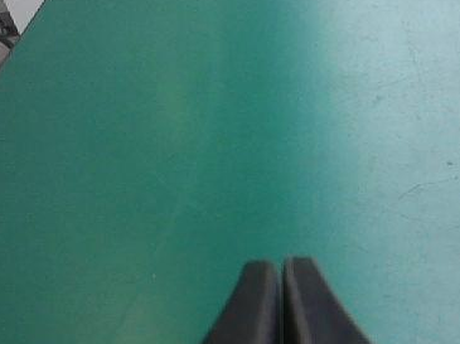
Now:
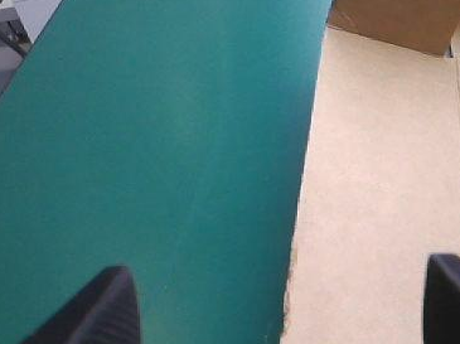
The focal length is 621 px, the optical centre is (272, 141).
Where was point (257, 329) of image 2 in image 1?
hidden
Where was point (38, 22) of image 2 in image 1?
[27, 14]
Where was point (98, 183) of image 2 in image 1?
[86, 173]
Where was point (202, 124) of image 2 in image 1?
[191, 114]
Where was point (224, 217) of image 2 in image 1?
[213, 207]
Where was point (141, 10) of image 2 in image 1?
[131, 1]
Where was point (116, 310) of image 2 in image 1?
on the gripper
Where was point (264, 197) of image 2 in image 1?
[252, 187]
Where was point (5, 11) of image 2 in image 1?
out of view
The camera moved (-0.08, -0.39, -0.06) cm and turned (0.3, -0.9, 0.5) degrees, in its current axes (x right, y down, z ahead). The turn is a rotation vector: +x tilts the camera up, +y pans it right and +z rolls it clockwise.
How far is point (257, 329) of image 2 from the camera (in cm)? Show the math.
Match in image 1: hidden, so can't triangulate
Depth ≈ 32.3 cm
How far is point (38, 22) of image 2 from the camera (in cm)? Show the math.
Match in image 1: (27, 14)
Lens distortion: small
Without the rotation = (27, 14) rotated by (-0.3, 0.9, -0.5) degrees = (37, 20)
Disparity in y = 20 - 22 = -2 px, too small to triangulate
Depth ≈ 150.2 cm
